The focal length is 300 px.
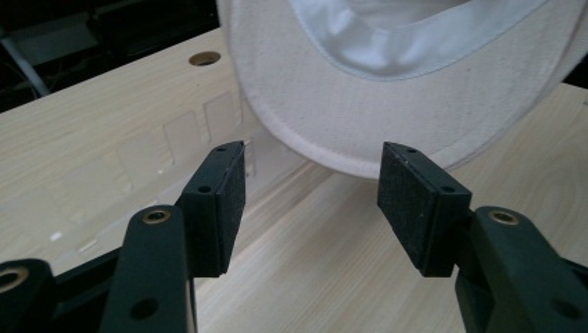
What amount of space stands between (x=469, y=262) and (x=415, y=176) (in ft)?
0.08

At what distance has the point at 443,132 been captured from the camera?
0.585ft

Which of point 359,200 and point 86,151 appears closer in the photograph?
point 359,200

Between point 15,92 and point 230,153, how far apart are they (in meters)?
1.86

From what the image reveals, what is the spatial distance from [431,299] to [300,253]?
0.10m

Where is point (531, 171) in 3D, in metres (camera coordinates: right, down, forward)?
(0.222, 0.004, 0.278)

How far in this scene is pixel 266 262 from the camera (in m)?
0.23

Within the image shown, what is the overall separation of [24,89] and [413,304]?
187.9 cm

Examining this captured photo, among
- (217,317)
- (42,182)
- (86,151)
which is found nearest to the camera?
(217,317)

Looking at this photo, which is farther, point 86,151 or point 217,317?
point 86,151

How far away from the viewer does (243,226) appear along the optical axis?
250mm

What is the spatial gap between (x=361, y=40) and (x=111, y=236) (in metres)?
0.25

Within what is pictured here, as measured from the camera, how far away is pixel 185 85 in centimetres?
41.4

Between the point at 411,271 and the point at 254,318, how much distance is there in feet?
0.38

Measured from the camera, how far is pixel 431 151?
17.8cm

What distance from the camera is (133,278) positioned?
5.2 cm

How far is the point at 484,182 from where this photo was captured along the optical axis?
0.27 metres

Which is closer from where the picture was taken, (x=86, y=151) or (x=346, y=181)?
(x=346, y=181)

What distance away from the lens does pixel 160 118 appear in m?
0.36

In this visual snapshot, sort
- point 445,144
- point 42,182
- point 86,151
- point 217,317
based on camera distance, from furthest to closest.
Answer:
1. point 86,151
2. point 42,182
3. point 217,317
4. point 445,144

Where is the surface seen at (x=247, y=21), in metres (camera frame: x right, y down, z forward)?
(-0.028, -0.088, 0.182)

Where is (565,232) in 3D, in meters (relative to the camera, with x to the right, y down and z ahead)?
(0.212, 0.051, 0.234)

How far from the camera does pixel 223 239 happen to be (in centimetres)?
7.9
